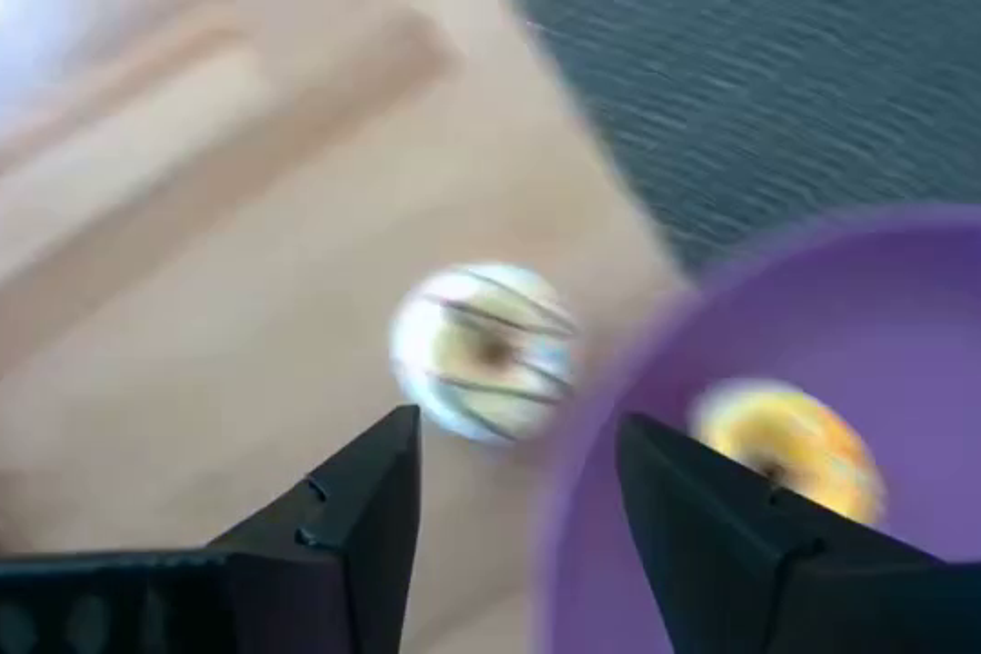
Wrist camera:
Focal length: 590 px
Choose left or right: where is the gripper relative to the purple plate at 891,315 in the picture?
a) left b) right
a
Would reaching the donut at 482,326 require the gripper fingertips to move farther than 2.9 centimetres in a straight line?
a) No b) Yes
b
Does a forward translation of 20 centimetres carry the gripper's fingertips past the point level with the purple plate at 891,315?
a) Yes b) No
a
